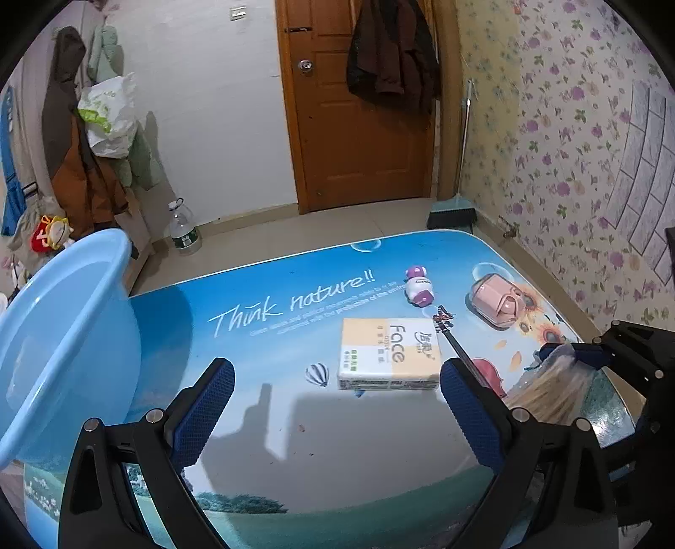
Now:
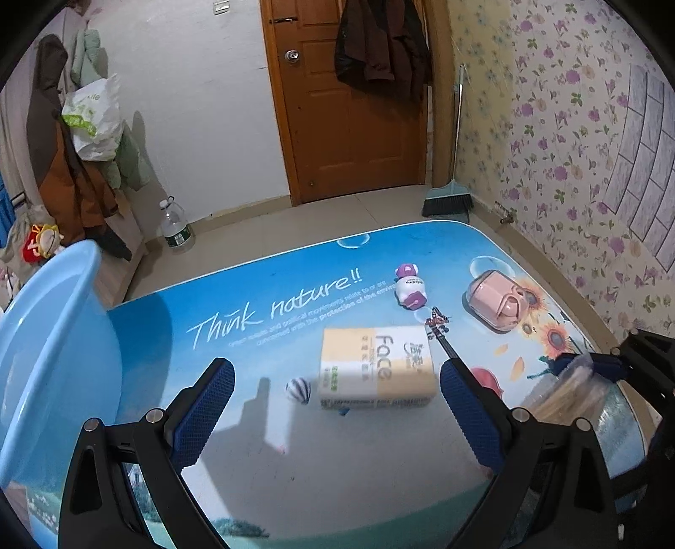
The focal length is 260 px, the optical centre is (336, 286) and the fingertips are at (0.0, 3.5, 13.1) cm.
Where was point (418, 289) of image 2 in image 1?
[426, 288]
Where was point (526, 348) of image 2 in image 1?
[523, 344]
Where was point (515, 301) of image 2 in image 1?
[513, 301]
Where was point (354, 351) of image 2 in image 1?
[371, 337]
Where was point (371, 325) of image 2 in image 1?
[385, 317]
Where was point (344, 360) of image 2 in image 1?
[362, 345]
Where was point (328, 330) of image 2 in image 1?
[347, 319]
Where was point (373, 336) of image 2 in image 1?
[388, 325]
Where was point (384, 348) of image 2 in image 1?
[397, 335]
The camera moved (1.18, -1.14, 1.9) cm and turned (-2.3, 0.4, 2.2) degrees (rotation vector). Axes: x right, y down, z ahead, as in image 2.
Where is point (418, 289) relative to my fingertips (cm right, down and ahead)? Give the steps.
In image 1: (426, 288)
Lens distortion: small
Without the rotation = (426, 288) rotated by (2.3, -0.4, -2.2) degrees = (424, 274)
Shift in y = 274 − 289 = -15 px
Pixels from centre = 274 − 286 = -12 px
Depth = (focal length × move down − pixels from centre × move ahead) ÷ shift = (260 × (-1.14) − (-12) × 1.9) ÷ (-15) = (-296.4 − (-22.8)) ÷ (-15) = -273.6 ÷ (-15) = 18.2 cm
Right of the camera ≈ 5.9 cm
Down from the camera ≈ 0.2 cm
From the fingertips = (right, down, depth) − fingertips = (5.9, 0.2, 18.2) − (0.0, 3.5, 13.1) = (5.9, -3.3, 5.1) cm
Between the fingers? no
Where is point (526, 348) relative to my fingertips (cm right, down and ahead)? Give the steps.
In image 1: (523, 344)
Lens distortion: too large to triangulate
Depth by eye ≈ 14.9 cm
Right of the camera ≈ 13.9 cm
Down from the camera ≈ 4.5 cm
From the fingertips = (right, down, depth) − fingertips = (13.9, 4.5, 14.9) − (0.0, 3.5, 13.1) = (13.9, 1.0, 1.8) cm
Between the fingers? no
